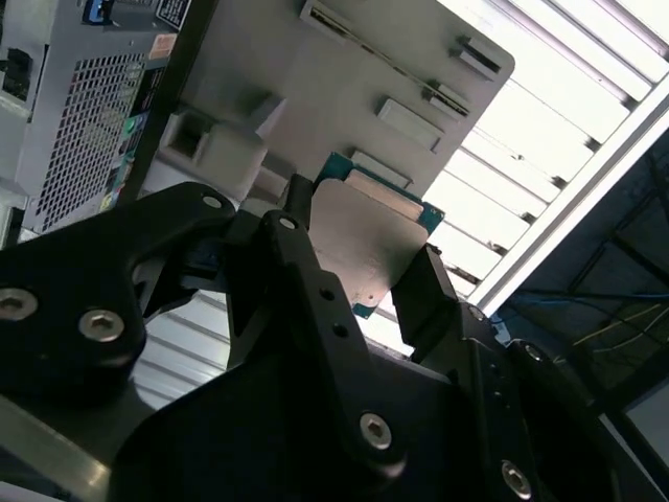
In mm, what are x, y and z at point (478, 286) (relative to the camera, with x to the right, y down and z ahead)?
(147, 38, 418)

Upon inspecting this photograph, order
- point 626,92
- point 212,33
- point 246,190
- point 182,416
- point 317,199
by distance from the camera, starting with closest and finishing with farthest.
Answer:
1. point 182,416
2. point 317,199
3. point 246,190
4. point 212,33
5. point 626,92

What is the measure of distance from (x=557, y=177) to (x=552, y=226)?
4.8 centimetres

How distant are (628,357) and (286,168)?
168.2 cm

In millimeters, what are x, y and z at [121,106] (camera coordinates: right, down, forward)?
(-138, -93, 268)

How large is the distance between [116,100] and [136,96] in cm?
3.1

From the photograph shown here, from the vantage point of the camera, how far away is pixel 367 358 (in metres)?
0.074

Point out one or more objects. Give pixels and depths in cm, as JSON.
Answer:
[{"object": "slatted table", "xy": [554, 135], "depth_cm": 34.7}]

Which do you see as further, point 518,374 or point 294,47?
point 294,47

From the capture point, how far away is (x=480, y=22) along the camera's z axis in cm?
30.6

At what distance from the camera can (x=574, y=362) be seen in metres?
1.462

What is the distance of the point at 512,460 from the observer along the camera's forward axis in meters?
0.069

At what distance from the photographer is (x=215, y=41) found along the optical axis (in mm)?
308

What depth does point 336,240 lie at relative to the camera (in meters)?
0.140

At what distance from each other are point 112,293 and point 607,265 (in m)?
1.544

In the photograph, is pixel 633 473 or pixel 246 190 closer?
pixel 633 473

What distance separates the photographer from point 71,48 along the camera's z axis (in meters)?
0.181

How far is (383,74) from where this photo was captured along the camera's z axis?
1.047 ft
